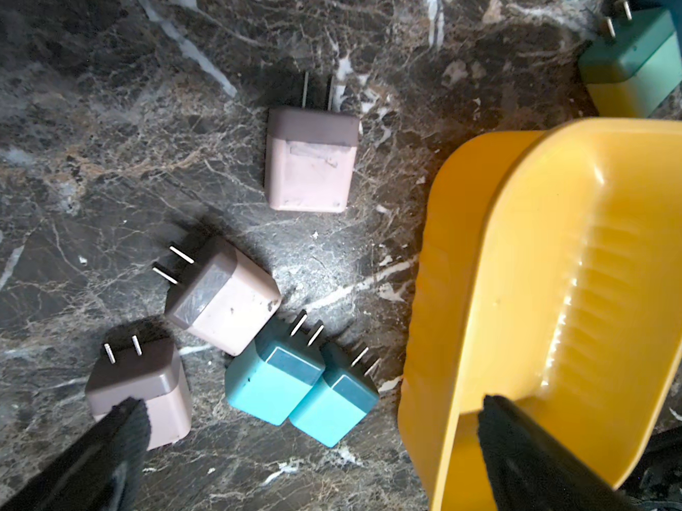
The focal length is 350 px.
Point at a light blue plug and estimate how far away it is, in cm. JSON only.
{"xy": [342, 397], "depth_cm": 20.3}
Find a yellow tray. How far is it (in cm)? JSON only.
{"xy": [579, 221], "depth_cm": 24.7}
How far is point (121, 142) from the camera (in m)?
0.161
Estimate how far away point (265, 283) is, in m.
0.177
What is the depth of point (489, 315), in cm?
25.0
